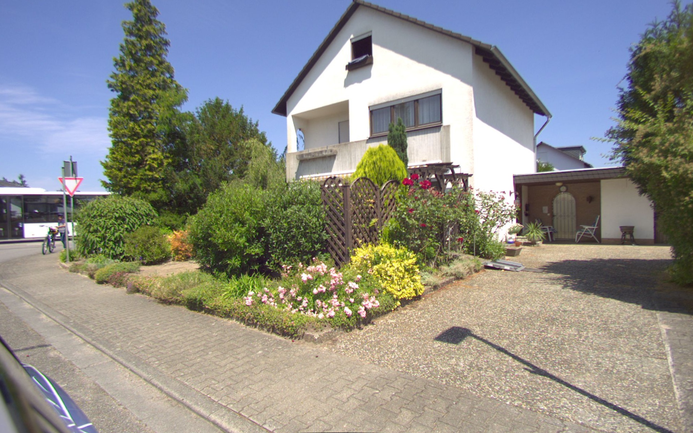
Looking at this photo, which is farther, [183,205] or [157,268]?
[183,205]

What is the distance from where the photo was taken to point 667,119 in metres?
5.92

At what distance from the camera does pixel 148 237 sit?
9.80m

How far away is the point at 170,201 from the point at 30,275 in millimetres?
7940

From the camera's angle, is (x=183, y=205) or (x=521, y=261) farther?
(x=183, y=205)

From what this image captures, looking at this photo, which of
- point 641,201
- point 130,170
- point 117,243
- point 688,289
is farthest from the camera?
point 130,170

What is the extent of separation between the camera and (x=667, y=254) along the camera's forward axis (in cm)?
1020

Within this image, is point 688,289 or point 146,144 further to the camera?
point 146,144

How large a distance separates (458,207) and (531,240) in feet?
24.6

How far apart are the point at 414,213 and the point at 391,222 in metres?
0.67

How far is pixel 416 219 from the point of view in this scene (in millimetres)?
6376

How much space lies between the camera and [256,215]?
6.96 m

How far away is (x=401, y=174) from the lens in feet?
23.7

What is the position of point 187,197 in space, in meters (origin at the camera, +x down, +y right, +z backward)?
(-0.86, -7.44, -17.44)

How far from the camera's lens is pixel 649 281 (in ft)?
21.9

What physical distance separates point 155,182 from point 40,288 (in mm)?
10117

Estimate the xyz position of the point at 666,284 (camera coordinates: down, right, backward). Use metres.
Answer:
(1.17, 5.65, -6.25)

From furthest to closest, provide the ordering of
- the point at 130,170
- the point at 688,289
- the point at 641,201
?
the point at 130,170 > the point at 641,201 > the point at 688,289

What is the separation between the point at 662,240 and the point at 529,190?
493cm

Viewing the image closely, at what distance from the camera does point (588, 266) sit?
333 inches

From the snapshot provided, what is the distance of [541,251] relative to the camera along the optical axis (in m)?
12.0

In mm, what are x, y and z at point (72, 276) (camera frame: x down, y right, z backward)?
(1533, -6935, -9309)

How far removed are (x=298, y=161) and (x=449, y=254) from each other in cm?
796
